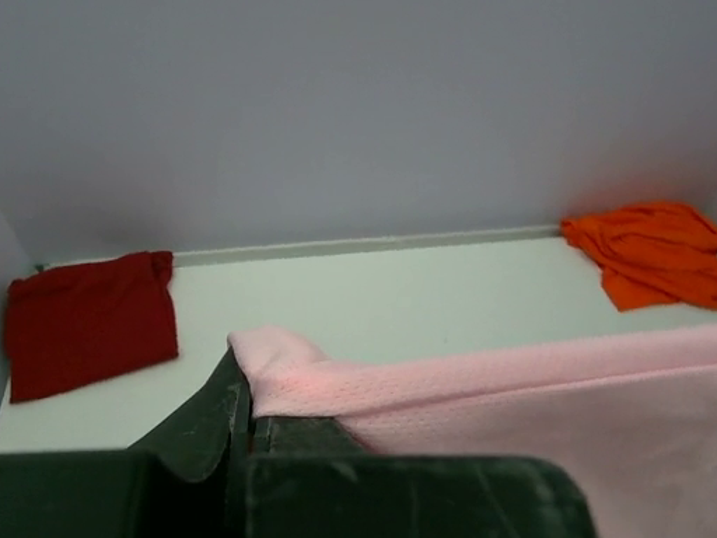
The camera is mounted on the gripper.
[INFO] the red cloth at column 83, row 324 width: 0.25 meters
